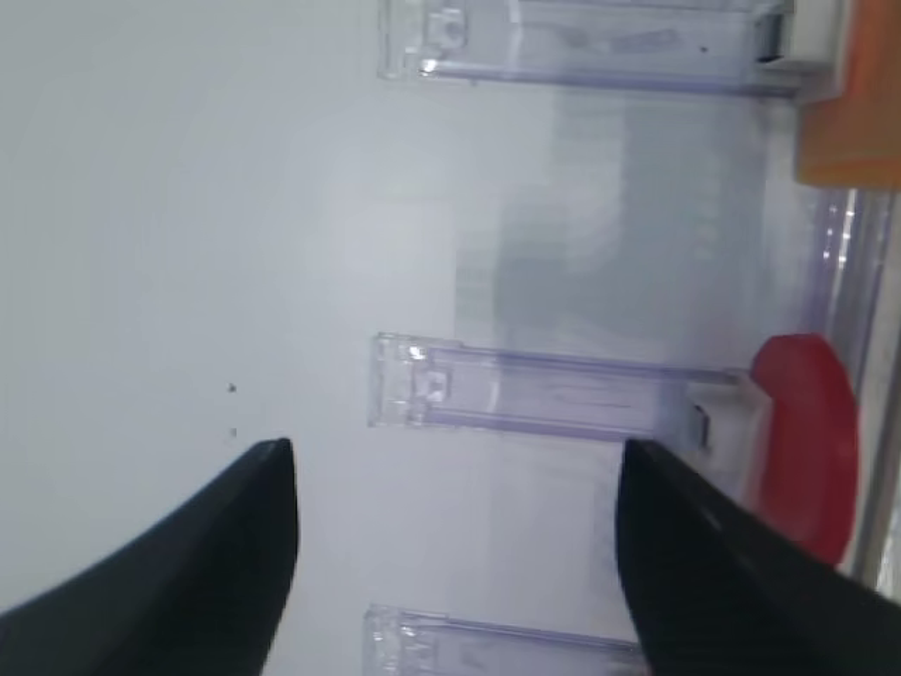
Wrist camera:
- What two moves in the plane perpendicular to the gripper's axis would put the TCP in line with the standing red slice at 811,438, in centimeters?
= right by 10.4, then down by 3.9
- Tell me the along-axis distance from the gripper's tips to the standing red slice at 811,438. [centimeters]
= 7.0
